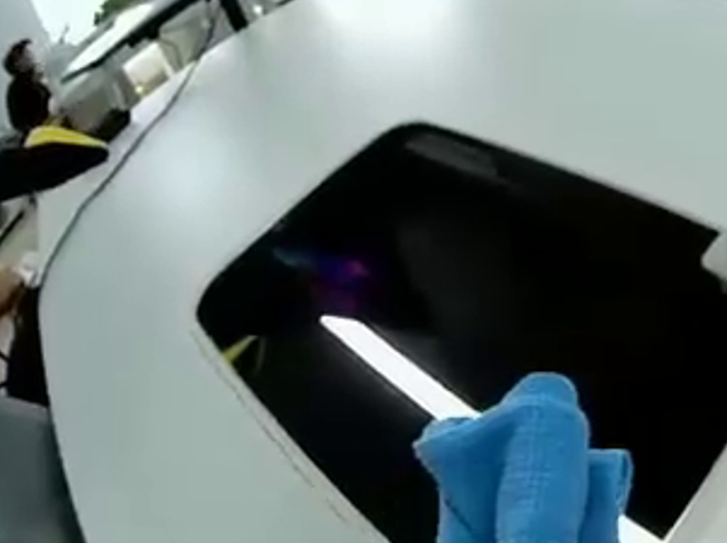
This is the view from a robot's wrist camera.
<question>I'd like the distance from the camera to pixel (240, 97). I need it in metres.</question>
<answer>0.462</answer>
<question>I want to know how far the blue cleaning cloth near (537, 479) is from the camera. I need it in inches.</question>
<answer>3.8</answer>
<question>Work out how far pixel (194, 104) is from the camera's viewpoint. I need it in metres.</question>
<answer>0.520</answer>
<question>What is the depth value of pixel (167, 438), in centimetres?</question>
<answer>20.8</answer>
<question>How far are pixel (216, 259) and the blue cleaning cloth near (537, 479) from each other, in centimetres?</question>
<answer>22.7</answer>
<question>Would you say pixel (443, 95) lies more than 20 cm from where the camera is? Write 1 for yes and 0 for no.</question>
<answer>1</answer>
